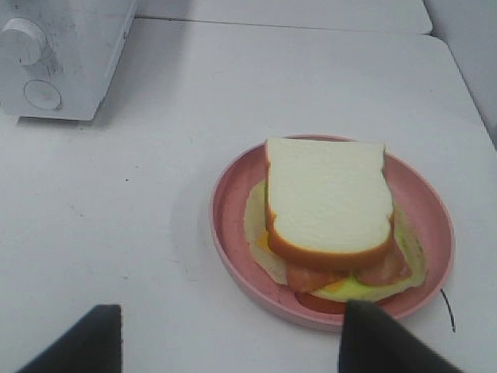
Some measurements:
My fingers vs the round pink plate at [232, 201]: how far apart, left to right? Report lengths in millimetres. Answer: Right 9 millimeters.
Test item: indicate whether the sandwich at [328, 210] is located left or right of the gripper. Answer: Right.
What is the projected distance from the fingertips to the round pink plate at [232, 201] along the approach direction? Report lengths in millimetres. Answer: 322 millimeters.
